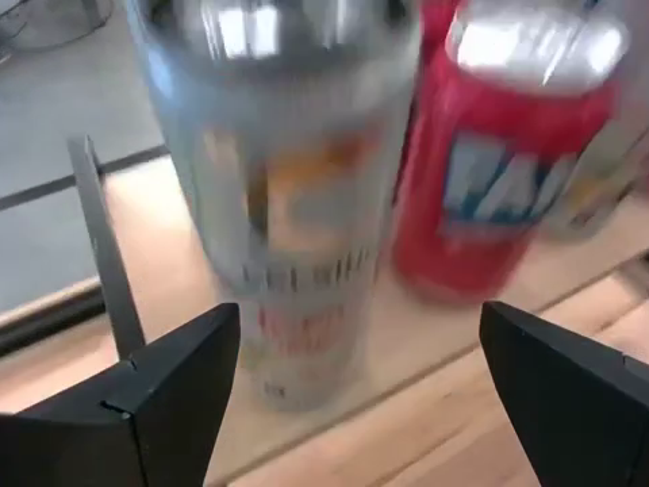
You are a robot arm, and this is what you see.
Query: Please give distance of the point at (634, 207) from the red can @ (498, 163).
Result: 18.6 cm
Query: Does the point at (65, 186) appear closer to the camera than the red can @ (498, 163) in this picture?
Result: no
Query: Distance of the point at (38, 338) from the lens?
Result: 36.1 cm
Query: How far is the point at (360, 222) from where the picture was taken?
Result: 10.8 cm
